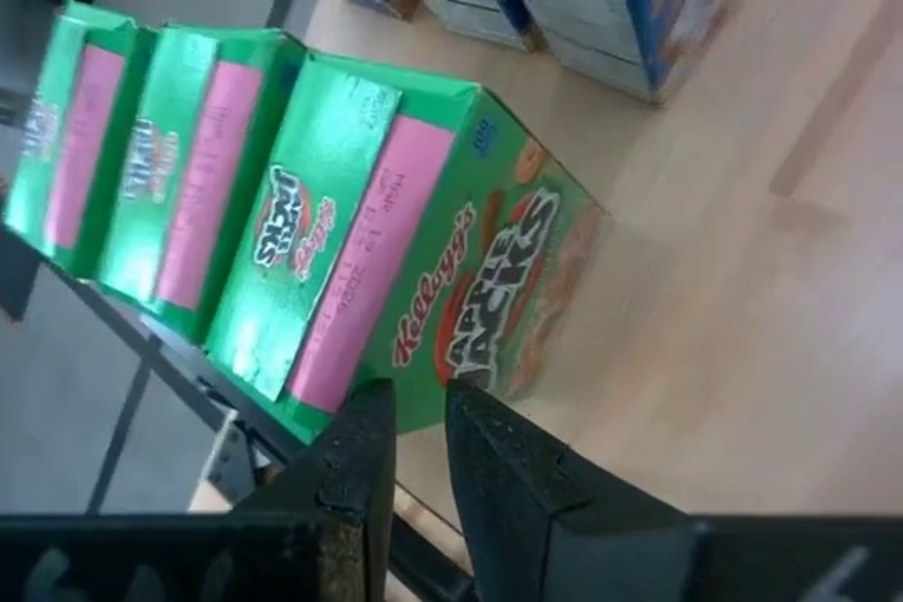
In camera coordinates, the green cereal box near <417, 243> has a depth of 97 mm.
A grasp on the green cereal box near <417, 243> requires a jaw opening of about 56 mm.
